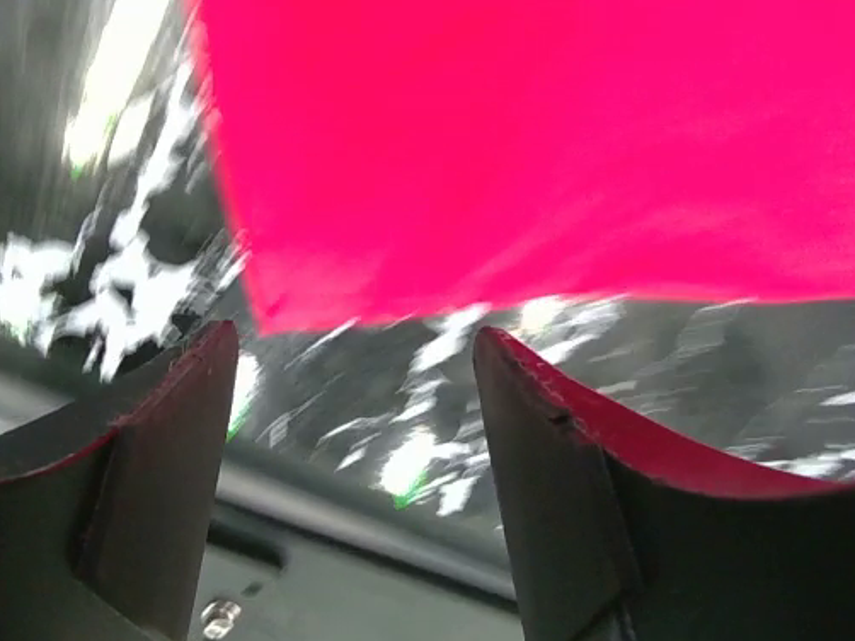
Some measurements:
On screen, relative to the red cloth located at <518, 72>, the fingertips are lower.
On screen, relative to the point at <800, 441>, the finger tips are higher.
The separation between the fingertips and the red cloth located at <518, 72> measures 8.5 centimeters.
